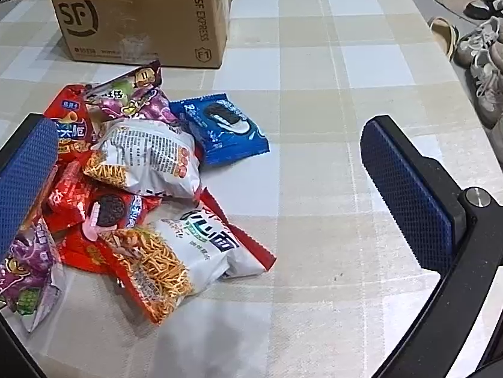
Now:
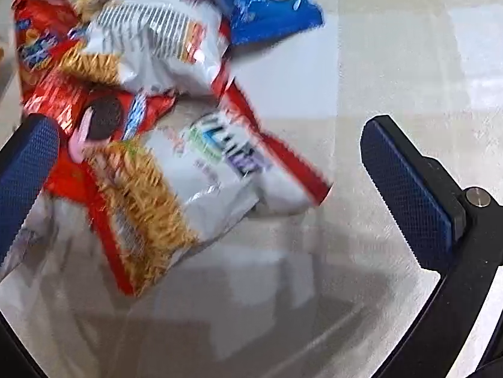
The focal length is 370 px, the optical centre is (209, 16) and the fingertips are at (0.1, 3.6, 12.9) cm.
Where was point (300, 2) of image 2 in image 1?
[254, 134]
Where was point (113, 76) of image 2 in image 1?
[122, 181]
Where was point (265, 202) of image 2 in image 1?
[234, 269]
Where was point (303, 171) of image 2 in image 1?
[258, 249]
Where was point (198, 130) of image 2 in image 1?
[189, 222]
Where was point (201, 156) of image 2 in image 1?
[194, 238]
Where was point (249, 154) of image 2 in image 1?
[224, 238]
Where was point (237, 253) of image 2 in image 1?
[211, 303]
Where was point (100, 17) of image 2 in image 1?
[112, 136]
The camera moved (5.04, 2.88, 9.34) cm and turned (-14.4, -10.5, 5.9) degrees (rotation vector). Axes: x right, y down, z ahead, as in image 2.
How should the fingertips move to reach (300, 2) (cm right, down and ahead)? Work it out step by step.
Same point in image 1: (254, 134)
Lens distortion: too large to triangulate
Estimated depth ~ 25.1 cm
Right of the camera = (x - centre x) * depth / focal length = (300 - 209) * 25.1 / 370 = 6.2 cm
Down from the camera = (y - centre y) * depth / focal length = (2 - 16) * 25.1 / 370 = -0.9 cm
From the fingertips = (right, down, depth) - fingertips = (6.2, -0.9, 25.1) - (0.1, 3.6, 12.9) = (6.1, -4.5, 12.2) cm
Between the fingers? no
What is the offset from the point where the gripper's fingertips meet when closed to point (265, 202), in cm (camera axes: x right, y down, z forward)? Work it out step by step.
Same point in image 1: (234, 269)
Lens distortion: too large to triangulate
Estimated depth ~ 16.1 cm
Right of the camera ~ 2.7 cm
Down from the camera ~ 8.9 cm
From the fingertips = (right, down, depth) - fingertips = (2.7, 8.9, 16.1) - (0.1, 3.6, 12.9) = (2.6, 5.3, 3.2) cm
Between the fingers? no
